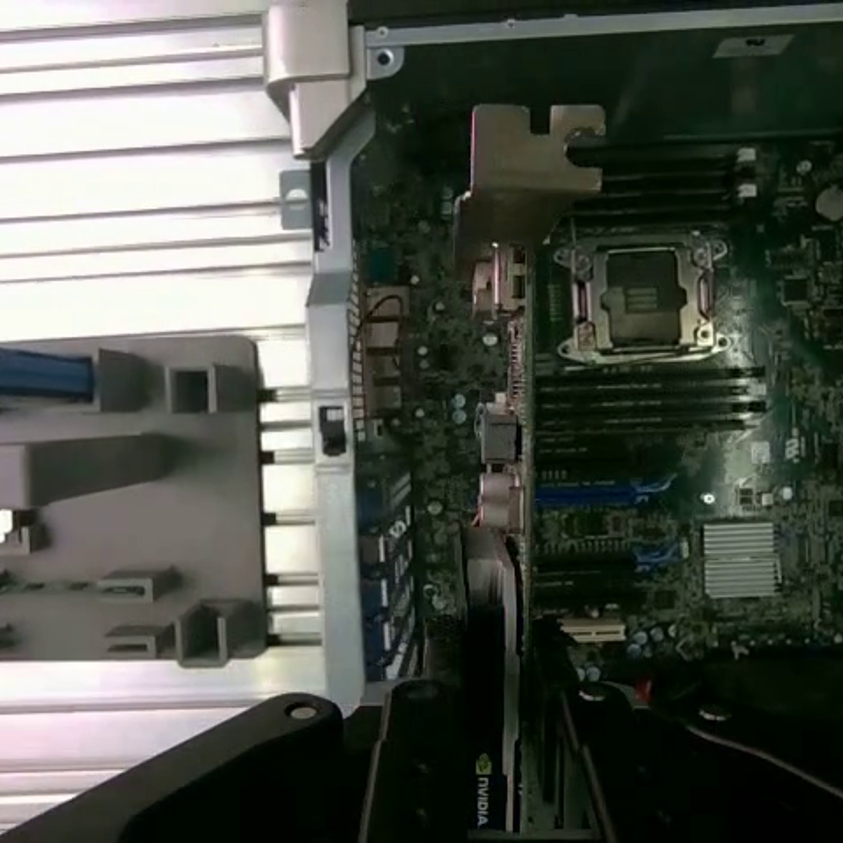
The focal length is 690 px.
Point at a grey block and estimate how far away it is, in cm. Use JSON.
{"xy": [27, 475], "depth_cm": 30.5}
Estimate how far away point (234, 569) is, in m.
0.445
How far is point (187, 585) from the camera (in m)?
0.446
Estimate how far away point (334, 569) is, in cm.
27.6
